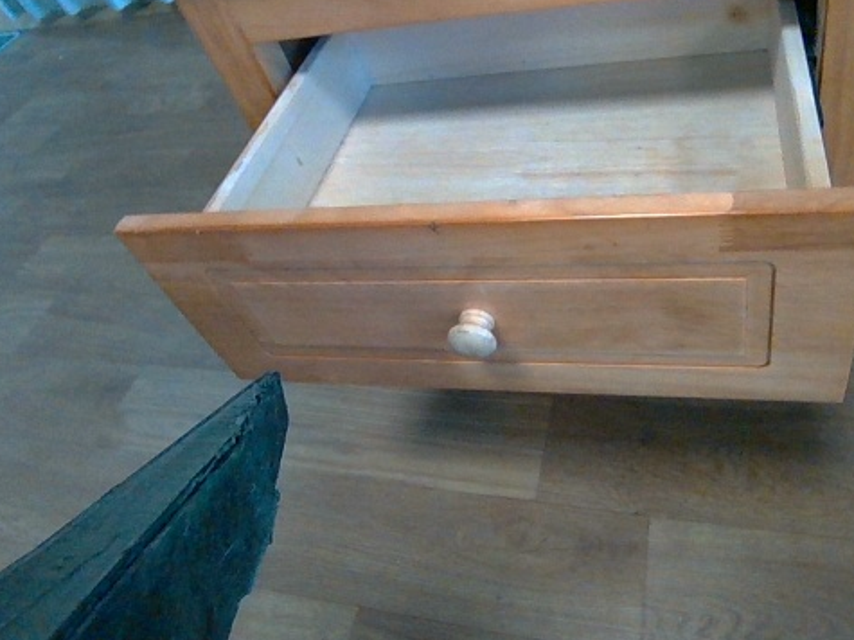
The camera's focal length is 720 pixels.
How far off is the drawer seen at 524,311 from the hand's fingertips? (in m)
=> 0.258 m
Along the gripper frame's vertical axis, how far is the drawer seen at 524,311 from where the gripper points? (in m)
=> 0.145 m down
